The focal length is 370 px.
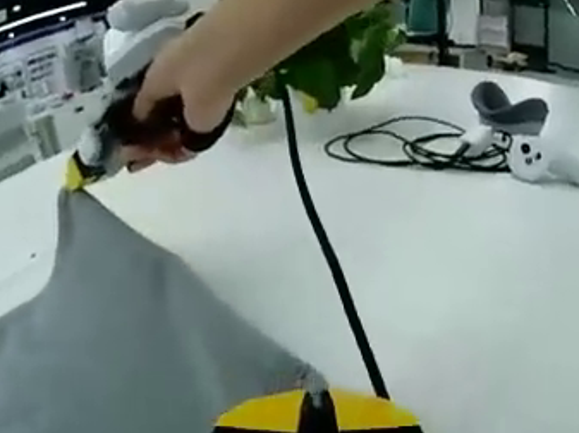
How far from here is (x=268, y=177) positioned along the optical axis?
1.705 feet

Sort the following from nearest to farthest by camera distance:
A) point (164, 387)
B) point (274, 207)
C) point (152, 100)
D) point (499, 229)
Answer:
point (164, 387) < point (152, 100) < point (499, 229) < point (274, 207)

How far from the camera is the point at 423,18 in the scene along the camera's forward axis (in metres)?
1.501

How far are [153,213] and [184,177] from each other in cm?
11.1

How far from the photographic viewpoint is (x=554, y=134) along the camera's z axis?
0.600 metres

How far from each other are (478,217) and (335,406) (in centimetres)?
34.3

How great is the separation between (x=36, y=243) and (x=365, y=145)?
0.543 metres

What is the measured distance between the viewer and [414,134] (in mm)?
624

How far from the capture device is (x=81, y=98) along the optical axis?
223.9 centimetres

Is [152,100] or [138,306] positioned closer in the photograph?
[152,100]

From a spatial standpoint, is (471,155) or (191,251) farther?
(471,155)

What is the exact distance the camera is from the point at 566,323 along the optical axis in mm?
219

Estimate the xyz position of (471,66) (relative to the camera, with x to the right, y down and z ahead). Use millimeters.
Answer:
(1498, -1290, 2612)

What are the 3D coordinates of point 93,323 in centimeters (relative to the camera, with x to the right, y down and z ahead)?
(-17.2, 9.0, 27.4)

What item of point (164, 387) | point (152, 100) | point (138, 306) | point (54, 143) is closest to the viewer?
point (164, 387)

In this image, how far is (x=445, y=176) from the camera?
0.470 metres

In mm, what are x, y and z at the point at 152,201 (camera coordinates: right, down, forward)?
(-197, -21, 496)

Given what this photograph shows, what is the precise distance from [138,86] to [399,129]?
0.534 meters

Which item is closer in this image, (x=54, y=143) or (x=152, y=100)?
(x=152, y=100)

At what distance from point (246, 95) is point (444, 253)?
50.5 cm

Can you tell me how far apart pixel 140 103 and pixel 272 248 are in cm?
19.0

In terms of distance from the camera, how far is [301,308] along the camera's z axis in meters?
0.284

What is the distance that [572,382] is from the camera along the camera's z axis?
0.174 metres
